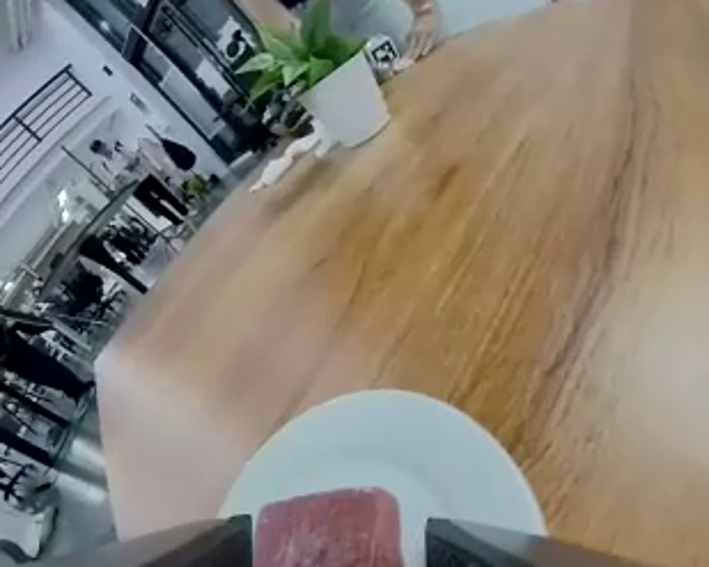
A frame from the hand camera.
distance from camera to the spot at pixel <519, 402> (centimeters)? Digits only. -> 12.8
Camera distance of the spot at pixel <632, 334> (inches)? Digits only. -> 4.8
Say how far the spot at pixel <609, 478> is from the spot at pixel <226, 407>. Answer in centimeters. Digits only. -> 24.4
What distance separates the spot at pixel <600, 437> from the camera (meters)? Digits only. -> 0.102
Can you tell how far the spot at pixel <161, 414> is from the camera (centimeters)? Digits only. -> 30.5
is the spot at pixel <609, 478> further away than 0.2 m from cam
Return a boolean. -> false
